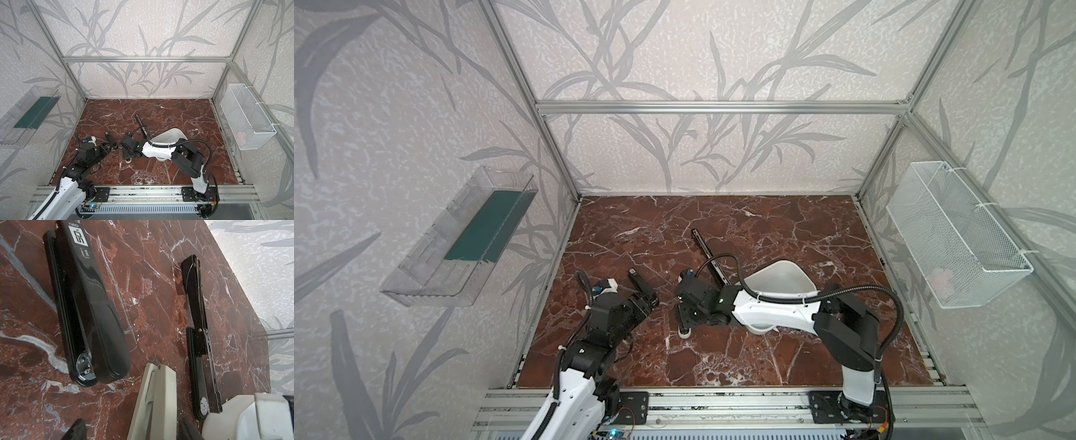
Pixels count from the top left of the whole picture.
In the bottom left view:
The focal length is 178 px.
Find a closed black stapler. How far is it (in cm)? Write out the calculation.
Location: (88, 307)
Edges: (66, 220), (104, 383)
Apparent size = sqrt((104 - 66)**2 + (383 - 220)**2) = 167 px
Physical size ~ 14.0 cm
Depth = focal length * physical size / apparent size = 178 * 14.0 / 167 = 14.9 cm
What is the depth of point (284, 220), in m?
0.475
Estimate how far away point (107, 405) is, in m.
0.201
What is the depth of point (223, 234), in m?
0.541
